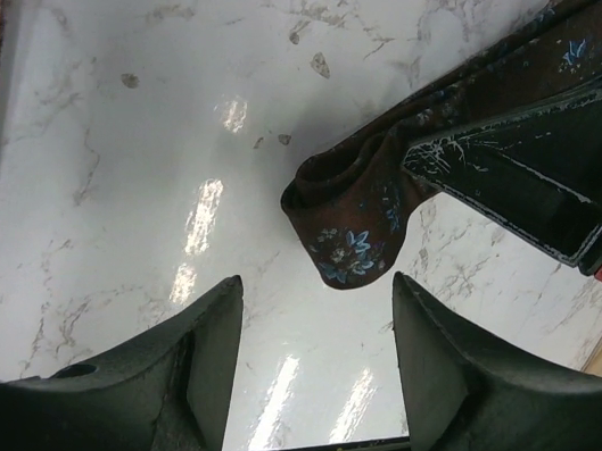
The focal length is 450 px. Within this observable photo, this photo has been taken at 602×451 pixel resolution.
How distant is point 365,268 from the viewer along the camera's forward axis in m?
0.178

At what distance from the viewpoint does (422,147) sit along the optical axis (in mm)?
186

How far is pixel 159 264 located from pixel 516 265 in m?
0.234

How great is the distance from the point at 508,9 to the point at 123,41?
0.176 meters

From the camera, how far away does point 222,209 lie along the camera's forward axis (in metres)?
0.193

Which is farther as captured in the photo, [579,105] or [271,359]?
[271,359]

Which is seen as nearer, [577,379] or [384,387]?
[577,379]

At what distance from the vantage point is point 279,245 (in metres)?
0.213

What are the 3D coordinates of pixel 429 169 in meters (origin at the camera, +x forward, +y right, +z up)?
(0.187, 0.055, 0.024)

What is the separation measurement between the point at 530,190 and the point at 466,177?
2.5 centimetres

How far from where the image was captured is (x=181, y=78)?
0.166 m

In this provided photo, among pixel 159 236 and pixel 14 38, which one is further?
pixel 159 236

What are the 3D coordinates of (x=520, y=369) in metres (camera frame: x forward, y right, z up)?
(0.072, 0.036, -0.024)

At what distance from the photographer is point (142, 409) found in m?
0.068

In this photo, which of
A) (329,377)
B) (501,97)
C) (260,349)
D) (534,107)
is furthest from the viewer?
(329,377)

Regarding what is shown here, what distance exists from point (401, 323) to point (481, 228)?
162 mm

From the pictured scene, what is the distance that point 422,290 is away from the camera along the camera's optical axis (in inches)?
5.06

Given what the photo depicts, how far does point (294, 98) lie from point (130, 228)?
85 millimetres

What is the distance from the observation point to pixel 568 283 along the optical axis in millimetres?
338

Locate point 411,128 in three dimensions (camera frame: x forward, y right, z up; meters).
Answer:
(0.197, 0.049, 0.043)

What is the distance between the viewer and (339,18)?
0.591 feet

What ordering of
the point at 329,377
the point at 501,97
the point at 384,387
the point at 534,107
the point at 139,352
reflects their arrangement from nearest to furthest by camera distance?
1. the point at 139,352
2. the point at 534,107
3. the point at 501,97
4. the point at 329,377
5. the point at 384,387

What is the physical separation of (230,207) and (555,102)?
13.4cm
